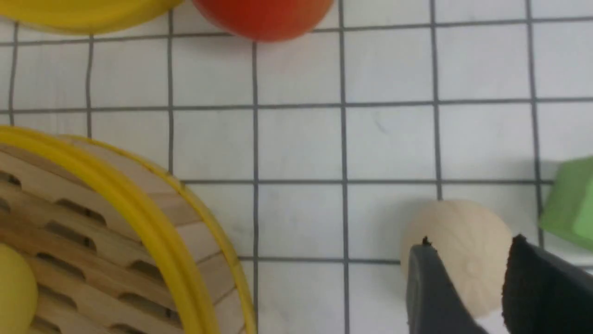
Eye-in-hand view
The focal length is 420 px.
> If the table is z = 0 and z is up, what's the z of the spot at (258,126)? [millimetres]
The spot at (258,126) is 0 millimeters above the table.
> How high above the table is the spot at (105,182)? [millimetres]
Relative to the table, the height of the spot at (105,182) is 60 millimeters.
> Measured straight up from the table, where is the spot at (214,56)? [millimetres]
Measured up from the table, the spot at (214,56) is at 0 millimeters.
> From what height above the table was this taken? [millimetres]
The camera is 223 millimeters above the table.
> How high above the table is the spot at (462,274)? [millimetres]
The spot at (462,274) is 39 millimeters above the table.
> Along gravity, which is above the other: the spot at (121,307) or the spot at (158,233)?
Of the spot at (121,307) and the spot at (158,233), the spot at (158,233) is higher.
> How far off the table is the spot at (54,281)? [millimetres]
Measured up from the table, the spot at (54,281) is at 38 millimeters.
